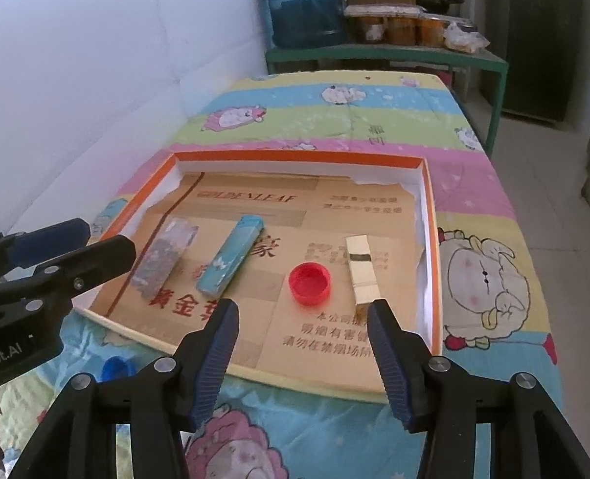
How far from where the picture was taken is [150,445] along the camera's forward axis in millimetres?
49

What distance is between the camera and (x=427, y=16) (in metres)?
0.727

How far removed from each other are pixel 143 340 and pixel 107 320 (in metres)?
0.032

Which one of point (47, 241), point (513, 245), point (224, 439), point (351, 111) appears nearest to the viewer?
point (47, 241)

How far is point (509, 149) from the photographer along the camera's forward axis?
123.9 cm

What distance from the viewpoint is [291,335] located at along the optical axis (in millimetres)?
202

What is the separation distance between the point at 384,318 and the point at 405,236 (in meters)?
0.159

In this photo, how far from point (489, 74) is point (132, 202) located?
2254 millimetres

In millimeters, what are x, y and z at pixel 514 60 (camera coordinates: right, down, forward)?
(1328, -1075, 1218)

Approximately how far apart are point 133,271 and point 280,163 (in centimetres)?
19.1

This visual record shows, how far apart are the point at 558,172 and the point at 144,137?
5.640 feet

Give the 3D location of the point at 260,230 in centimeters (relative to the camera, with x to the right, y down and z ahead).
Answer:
(-3.1, -0.8, 27.1)

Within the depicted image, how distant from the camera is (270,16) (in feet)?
2.771

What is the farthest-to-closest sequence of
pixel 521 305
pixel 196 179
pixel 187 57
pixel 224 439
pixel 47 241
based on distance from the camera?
pixel 187 57, pixel 196 179, pixel 521 305, pixel 224 439, pixel 47 241

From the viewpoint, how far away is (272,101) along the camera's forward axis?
0.516m

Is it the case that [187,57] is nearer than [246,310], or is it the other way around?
[246,310]

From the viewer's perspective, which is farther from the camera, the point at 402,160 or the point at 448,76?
the point at 448,76

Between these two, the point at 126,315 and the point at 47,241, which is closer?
the point at 47,241

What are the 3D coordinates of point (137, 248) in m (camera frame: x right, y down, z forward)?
(-0.162, 0.011, 0.280)

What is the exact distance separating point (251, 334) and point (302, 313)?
4.0 centimetres

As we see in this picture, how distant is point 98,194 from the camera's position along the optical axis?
35.3 centimetres

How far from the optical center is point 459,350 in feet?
0.572

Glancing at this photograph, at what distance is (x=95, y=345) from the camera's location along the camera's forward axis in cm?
20.5
